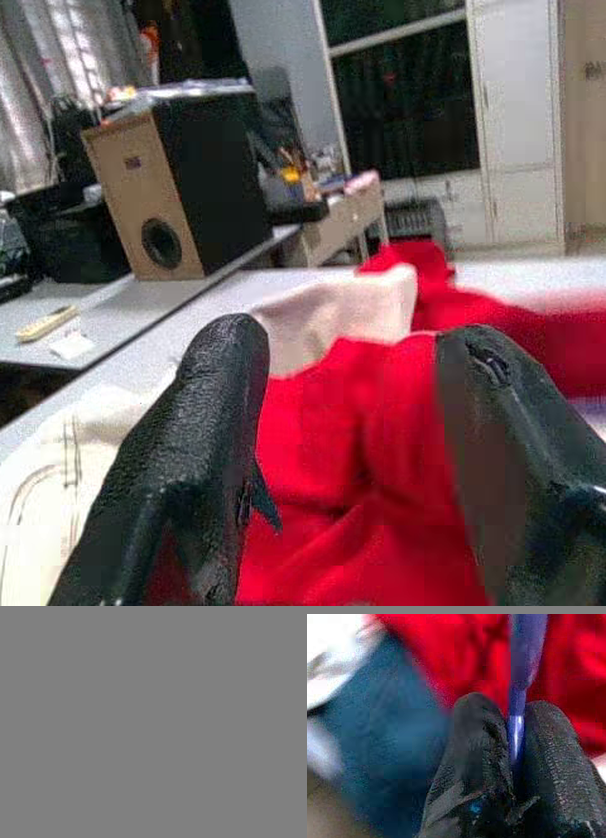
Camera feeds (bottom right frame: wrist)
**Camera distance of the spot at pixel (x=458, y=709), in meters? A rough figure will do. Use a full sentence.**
The range from the camera to the spot at pixel (x=458, y=709) is 0.08 m.

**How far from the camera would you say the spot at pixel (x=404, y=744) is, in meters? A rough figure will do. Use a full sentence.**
The estimated depth of the spot at pixel (x=404, y=744) from the camera is 0.22 m.

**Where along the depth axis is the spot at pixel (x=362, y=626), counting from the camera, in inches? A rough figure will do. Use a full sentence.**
From where the picture was taken, the spot at pixel (x=362, y=626) is about 10 in away.

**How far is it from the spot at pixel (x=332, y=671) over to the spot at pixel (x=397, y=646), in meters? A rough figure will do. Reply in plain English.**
Straight-line distance, the spot at pixel (x=332, y=671) to the spot at pixel (x=397, y=646): 0.05 m.

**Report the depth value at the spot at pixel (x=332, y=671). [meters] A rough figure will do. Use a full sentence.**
The distance between the lens and the spot at pixel (x=332, y=671) is 0.25 m.

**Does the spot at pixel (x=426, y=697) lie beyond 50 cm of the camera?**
no

